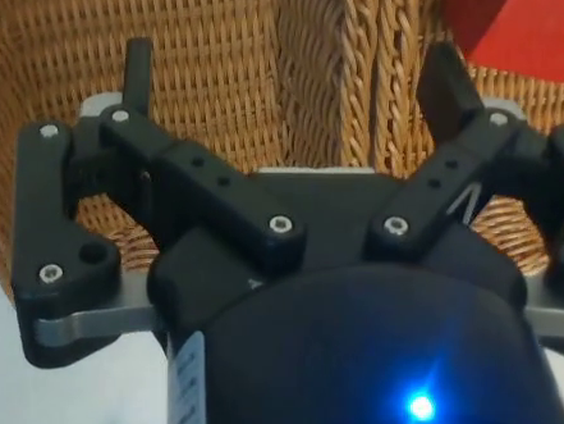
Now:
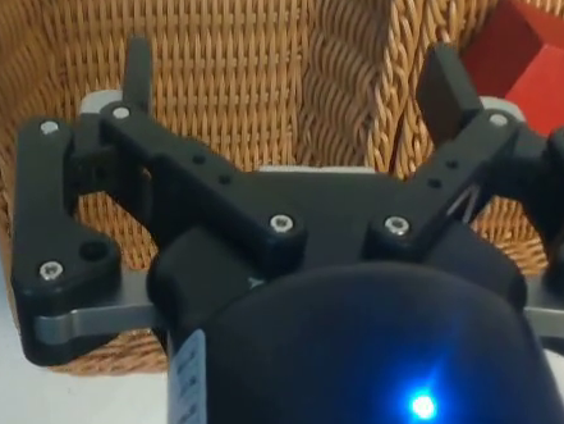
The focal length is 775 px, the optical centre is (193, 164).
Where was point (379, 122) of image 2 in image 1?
[349, 67]
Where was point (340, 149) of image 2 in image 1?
[319, 95]
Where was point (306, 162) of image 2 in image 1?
[291, 109]
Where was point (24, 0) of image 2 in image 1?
out of view
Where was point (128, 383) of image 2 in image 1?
[146, 336]
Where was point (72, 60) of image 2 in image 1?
[24, 23]
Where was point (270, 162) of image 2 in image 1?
[254, 114]
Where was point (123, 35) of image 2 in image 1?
out of view
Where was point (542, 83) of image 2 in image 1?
[531, 9]
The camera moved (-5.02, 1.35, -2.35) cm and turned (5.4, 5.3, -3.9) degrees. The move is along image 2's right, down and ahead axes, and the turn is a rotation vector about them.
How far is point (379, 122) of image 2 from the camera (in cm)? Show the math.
Same point in image 1: (349, 67)
Lens distortion: small
Corrected for the turn = (349, 67) rotated by (-5.4, -5.3, 3.9) degrees = (278, 150)
Disparity in x = 278 - 379 = -101 px
Pixels from centre = 278 - 193 = 85 px
Depth = (focal length * move right - pixels from centre * move ahead) / disparity = (775 * (-5.02) - 85 * (-2.35)) / (-101) = (-3890.5 - (-199.75)) / (-101) = -3690.75 / (-101) = 36.5 cm
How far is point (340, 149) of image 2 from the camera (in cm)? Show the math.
Same point in image 1: (319, 95)
Lens distortion: small
Corrected for the turn = (319, 95) rotated by (-5.4, -5.3, 3.9) degrees = (248, 175)
Disparity in x = 248 - 340 = -92 px
Pixels from centre = 248 - 193 = 55 px
Depth = (focal length * move right - pixels from centre * move ahead) / disparity = (775 * (-5.02) - 55 * (-2.35)) / (-92) = (-3890.5 - (-129.25)) / (-92) = -3761.25 / (-92) = 40.9 cm
